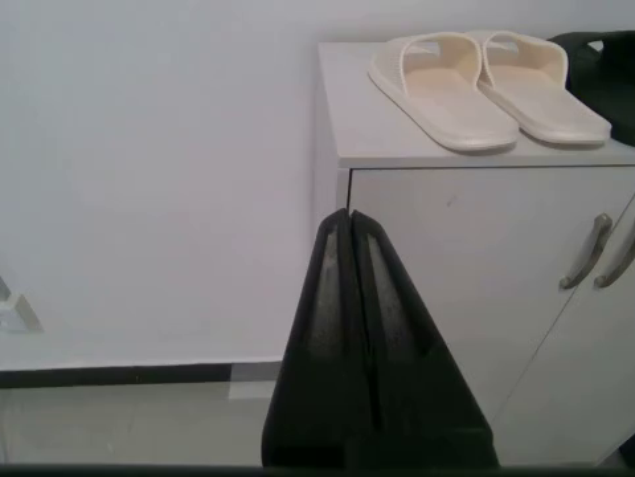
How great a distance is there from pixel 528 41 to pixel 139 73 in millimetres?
381

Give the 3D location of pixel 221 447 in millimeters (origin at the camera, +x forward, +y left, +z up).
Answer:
(764, 173, -374)

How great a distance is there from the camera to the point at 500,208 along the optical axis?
12.24 inches

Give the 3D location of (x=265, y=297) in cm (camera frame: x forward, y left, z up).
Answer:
(70.5, 8.6, -9.6)

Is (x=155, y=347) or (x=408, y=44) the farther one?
(x=155, y=347)

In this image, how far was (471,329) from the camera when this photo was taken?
1.339 ft

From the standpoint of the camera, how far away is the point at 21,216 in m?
0.57

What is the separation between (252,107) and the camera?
499 millimetres

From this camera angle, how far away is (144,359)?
79.1 cm

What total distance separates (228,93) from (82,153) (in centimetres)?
19.5

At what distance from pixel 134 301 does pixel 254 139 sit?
0.35 m

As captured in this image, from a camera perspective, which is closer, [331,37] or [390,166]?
[390,166]

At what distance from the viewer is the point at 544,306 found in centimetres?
39.5

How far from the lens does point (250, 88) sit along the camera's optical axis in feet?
1.59

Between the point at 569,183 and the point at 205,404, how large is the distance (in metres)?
0.73

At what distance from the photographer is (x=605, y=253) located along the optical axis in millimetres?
354

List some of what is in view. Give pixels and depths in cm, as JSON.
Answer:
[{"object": "handles", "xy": [598, 248], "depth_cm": 33.6}, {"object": "cream slippers", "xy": [488, 88], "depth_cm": 33.1}]

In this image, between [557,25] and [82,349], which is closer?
[557,25]
